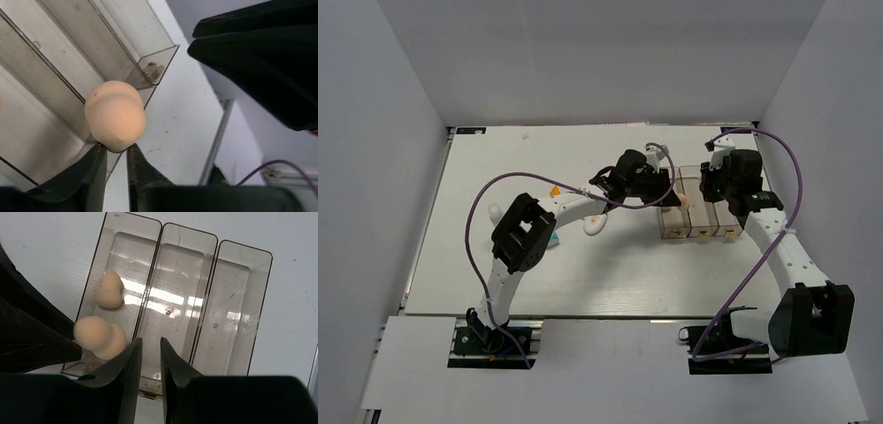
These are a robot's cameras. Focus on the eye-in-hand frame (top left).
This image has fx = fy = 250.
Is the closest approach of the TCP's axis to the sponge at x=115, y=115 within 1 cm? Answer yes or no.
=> no
